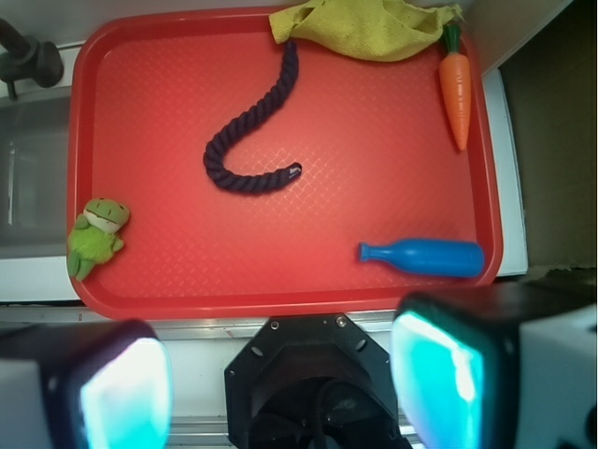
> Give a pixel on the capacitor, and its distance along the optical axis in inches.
not in the image
> Find the green animal. Give the pixel, then the depth in inches.
<96, 235>, 10.5 inches
> Length of the straight line joining the point at <222, 293> and the red tray at <375, 280>, in inches? Leave out the unit.
5.8
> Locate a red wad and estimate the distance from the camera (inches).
no red wad in view
